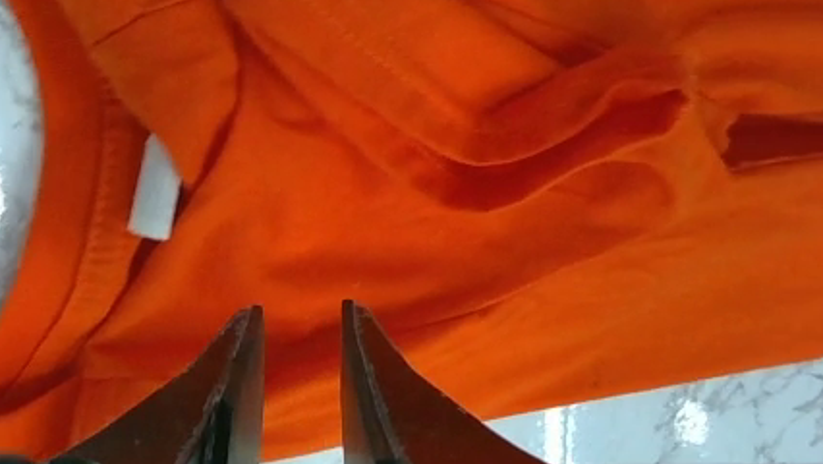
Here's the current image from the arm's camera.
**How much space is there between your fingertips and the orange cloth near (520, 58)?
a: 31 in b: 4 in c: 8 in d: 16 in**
b

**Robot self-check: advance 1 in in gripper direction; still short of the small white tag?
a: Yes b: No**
a

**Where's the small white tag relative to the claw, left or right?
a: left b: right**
a

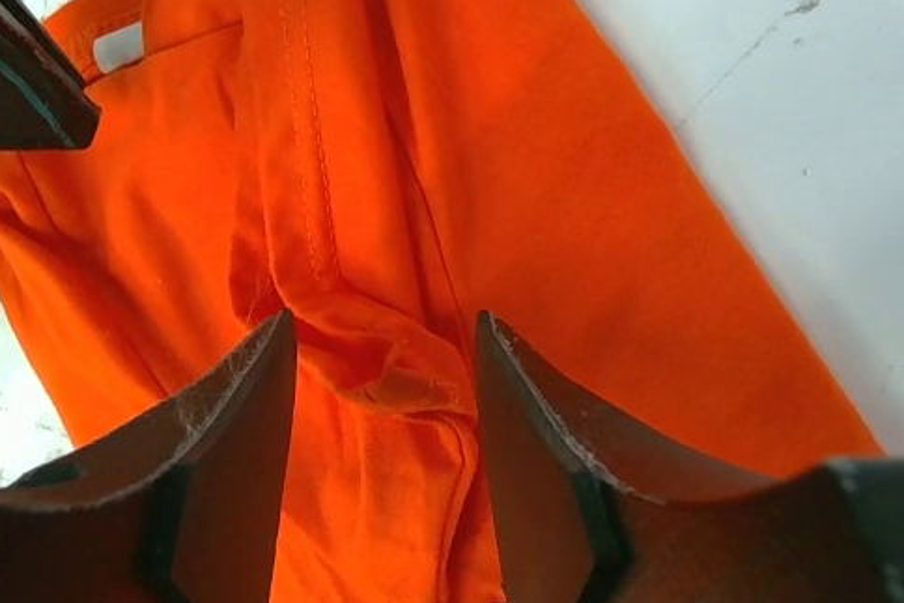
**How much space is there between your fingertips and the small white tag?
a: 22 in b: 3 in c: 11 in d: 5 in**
d

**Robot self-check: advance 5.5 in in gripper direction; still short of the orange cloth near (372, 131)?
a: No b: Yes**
a

